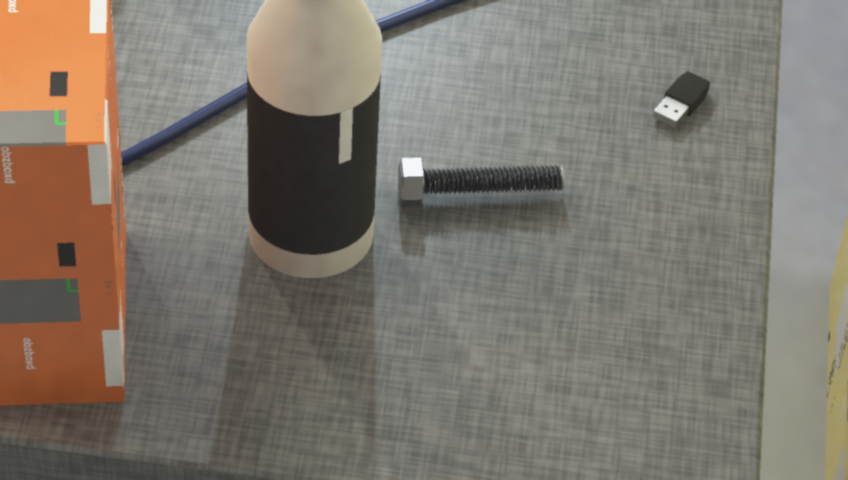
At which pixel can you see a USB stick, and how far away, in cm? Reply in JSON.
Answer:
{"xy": [682, 98], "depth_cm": 112.1}

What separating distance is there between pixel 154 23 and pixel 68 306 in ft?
0.780

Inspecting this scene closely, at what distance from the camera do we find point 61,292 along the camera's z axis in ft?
3.097

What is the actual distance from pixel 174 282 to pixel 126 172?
69 millimetres

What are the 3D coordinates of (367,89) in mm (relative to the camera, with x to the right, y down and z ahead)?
(-23, -60, 980)

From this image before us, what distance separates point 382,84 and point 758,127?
0.174 m

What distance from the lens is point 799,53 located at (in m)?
2.480

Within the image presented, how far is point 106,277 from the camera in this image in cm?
93.9

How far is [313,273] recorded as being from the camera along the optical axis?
41.14 inches

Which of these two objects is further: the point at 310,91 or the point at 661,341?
the point at 661,341

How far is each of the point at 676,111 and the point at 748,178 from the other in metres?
0.047

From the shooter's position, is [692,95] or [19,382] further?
[692,95]

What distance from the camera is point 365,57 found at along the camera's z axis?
96.9cm

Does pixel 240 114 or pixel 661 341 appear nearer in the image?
pixel 661 341

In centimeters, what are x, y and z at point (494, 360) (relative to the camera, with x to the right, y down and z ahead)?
(2.9, 5.0, 102.1)

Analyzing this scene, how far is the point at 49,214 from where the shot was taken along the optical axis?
0.911 metres

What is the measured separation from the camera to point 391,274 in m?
1.051

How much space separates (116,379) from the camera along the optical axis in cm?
98.5
